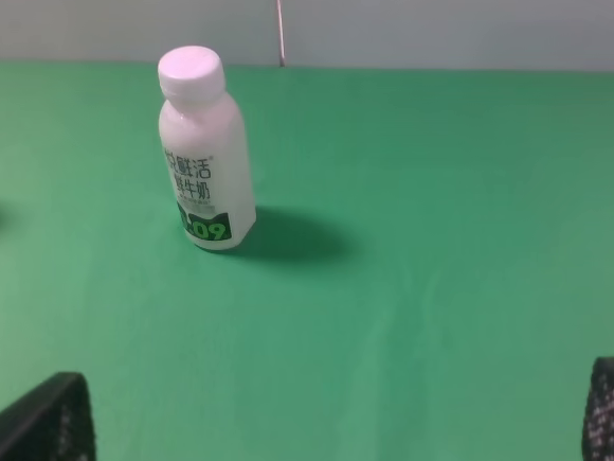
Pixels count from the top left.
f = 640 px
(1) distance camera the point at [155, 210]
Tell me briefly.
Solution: Estimated at 53.8 centimetres.
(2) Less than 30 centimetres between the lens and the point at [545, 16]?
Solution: no
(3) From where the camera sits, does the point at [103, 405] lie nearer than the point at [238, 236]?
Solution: yes
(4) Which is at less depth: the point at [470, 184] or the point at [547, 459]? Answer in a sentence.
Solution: Pretty sure it's the point at [547, 459].
